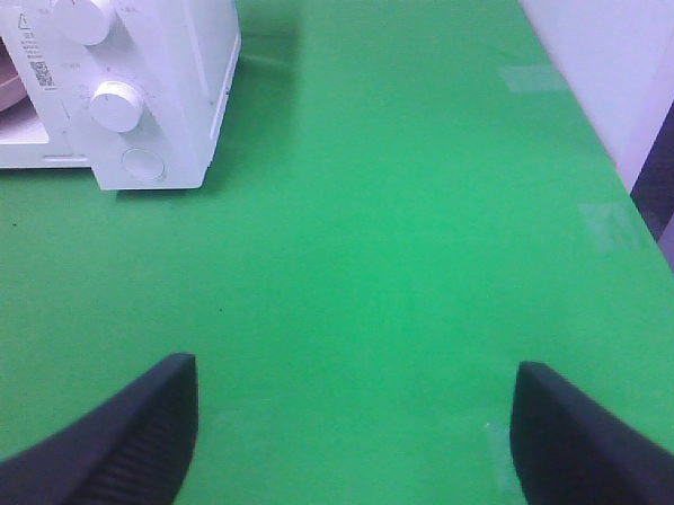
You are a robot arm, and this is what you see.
For alignment with the round button at (116, 104), how should the TCP move across and up or down in its own frame in cm? A rough figure will do.
Answer: left by 18 cm; up by 3 cm
What is the projected distance from the fingertips to the round button at (116, 104) along the approach direction in cm? A rough figure will do.
Answer: 35 cm
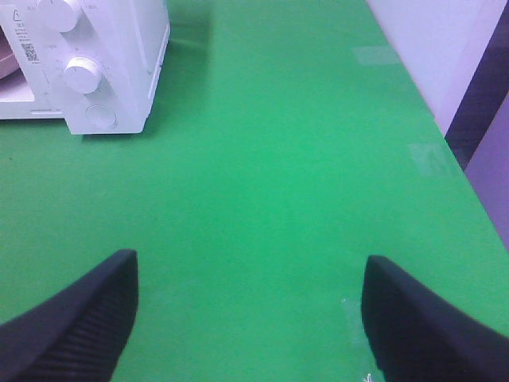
For alignment with the round button at (60, 15), how should the TCP move across and up or down in its own frame in cm? A rough figure will do.
Answer: left by 18 cm; up by 8 cm
What is the projected distance from the fingertips to the round button at (60, 15) along the approach direction in cm? A rough figure will do.
Answer: 32 cm
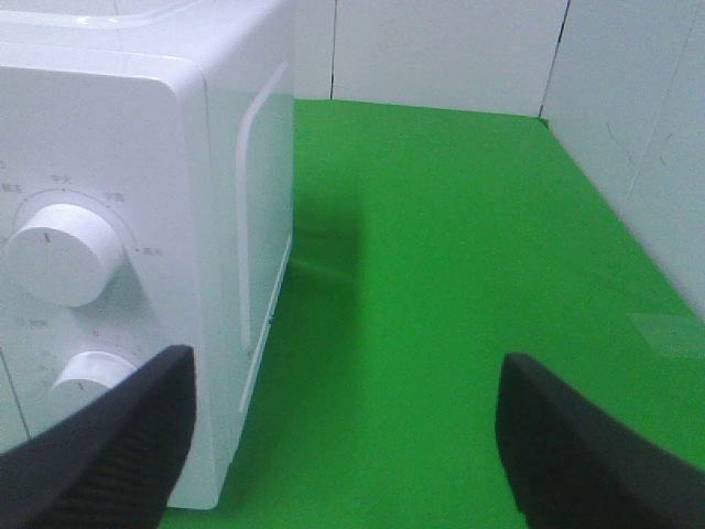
For alignment with the round button at (64, 254), how should the TCP move across and up or down in its own frame in cm? A rough figure will do.
Answer: left by 11 cm; up by 0 cm
What is the projected distance from the fingertips to the round button at (64, 254) along the approach direction in cm? A rough figure will do.
Answer: 10 cm
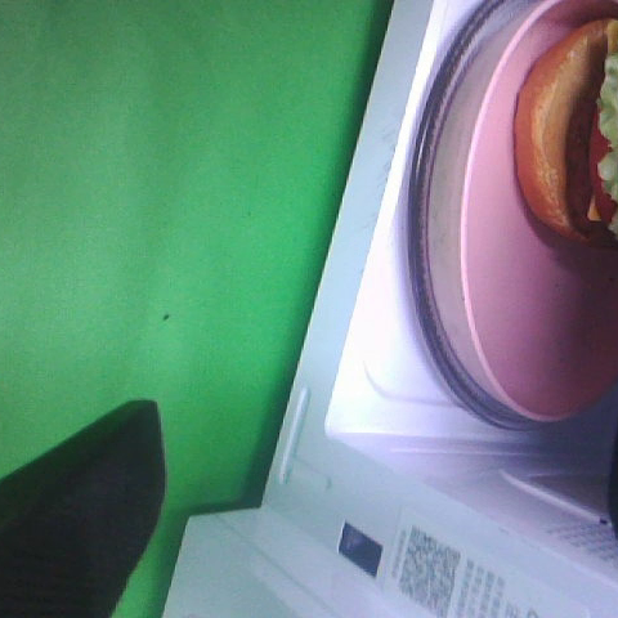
What is the projected distance from the fingertips to the pink plate at (545, 314) along the approach direction in cm? A rough figure will do.
Answer: 21 cm
